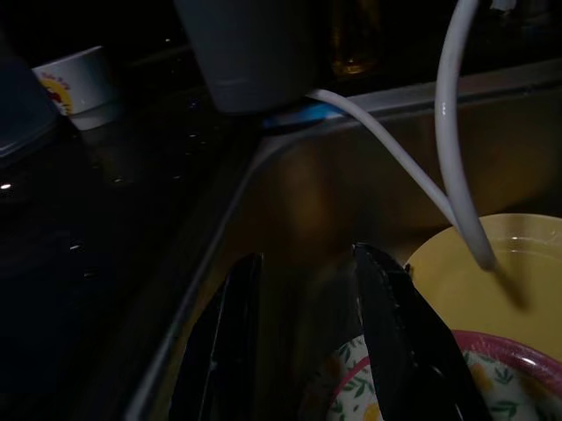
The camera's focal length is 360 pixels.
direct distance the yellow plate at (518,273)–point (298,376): 22.6 centimetres.
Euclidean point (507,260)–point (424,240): 8.1 centimetres.
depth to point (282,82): 32.5 centimetres.
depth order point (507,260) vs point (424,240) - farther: Point (424,240).
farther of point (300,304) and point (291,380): Point (300,304).
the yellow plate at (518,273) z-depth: 32.6 centimetres.
